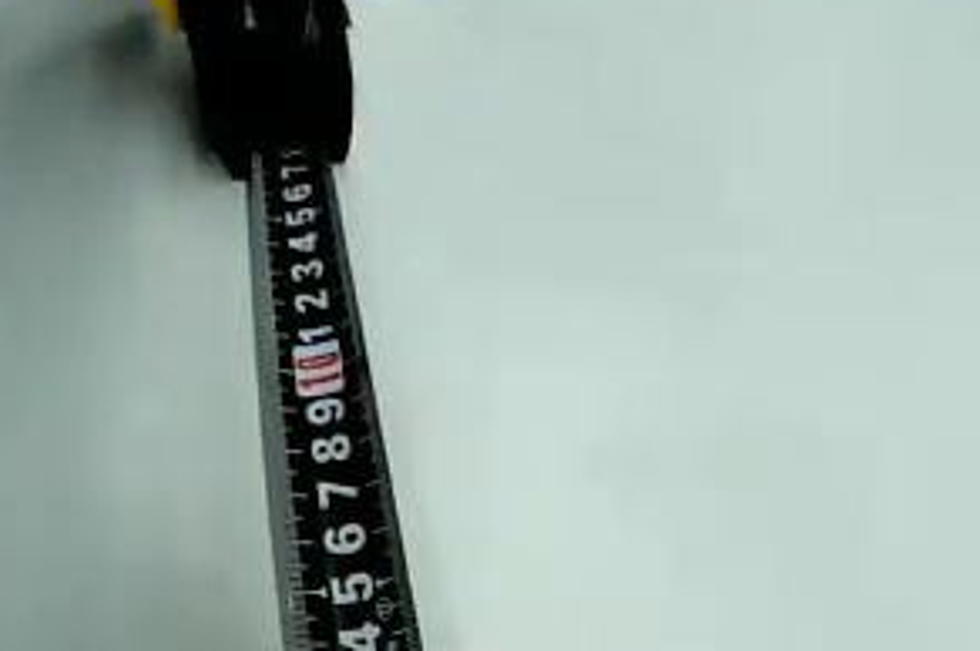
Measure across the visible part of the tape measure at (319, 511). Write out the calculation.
Actual span ≈ 2.4 cm
Edge pixels: (272, 520), (391, 498)
Span in the image = √((391 - 272)² + (520 - 498)²) = 121 px
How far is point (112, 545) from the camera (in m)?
0.144
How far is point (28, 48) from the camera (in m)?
0.235
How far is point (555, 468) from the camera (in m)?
0.148
